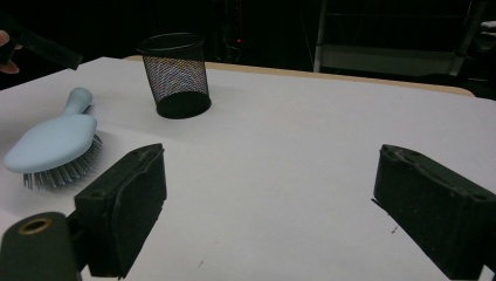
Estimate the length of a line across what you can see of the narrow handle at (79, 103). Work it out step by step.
Real size: about 2.9 cm
Endpoints: (68, 98), (86, 106)
Apparent size = sqrt((86 - 68)^2 + (106 - 98)^2) = 20 px
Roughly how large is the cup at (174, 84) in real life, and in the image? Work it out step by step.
Real size: about 12.4 cm
Endpoints: (169, 34), (179, 118)
Apparent size = sqrt((179 - 169)^2 + (118 - 34)^2) = 85 px
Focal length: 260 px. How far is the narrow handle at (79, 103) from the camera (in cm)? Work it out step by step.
Distance from the camera = focal length * real size / apparent size = 260 * 2.9 / 20 = 37.7 cm
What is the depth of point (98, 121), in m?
0.364
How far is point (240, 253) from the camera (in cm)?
18.8
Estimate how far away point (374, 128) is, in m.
0.322
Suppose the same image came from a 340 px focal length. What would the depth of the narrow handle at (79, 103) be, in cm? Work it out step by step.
Distance from the camera = focal length * real size / apparent size = 340 * 2.9 / 20 = 49.3 cm
